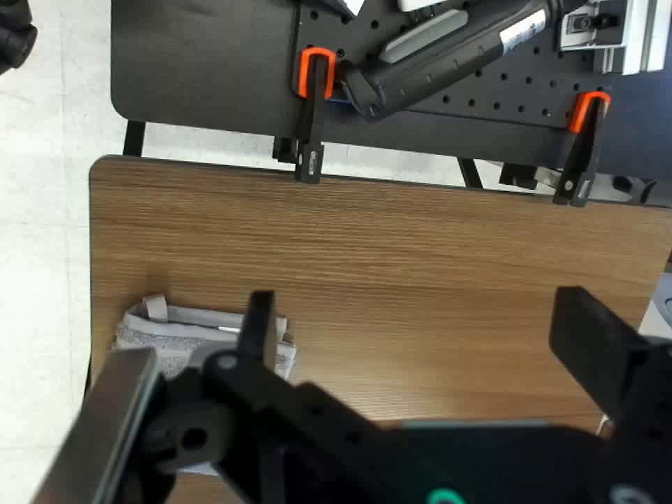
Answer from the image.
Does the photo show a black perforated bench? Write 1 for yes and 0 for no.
1
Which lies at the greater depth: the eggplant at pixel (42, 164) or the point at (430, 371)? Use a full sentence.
This image doesn't seem to have an eggplant in it.
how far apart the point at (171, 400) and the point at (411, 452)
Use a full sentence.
Between the point at (171, 400) and the point at (411, 452), the distance is 5.6 centimeters.
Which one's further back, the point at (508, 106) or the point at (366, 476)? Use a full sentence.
Between the point at (366, 476) and the point at (508, 106), the one that lies farther from the camera is the point at (508, 106).
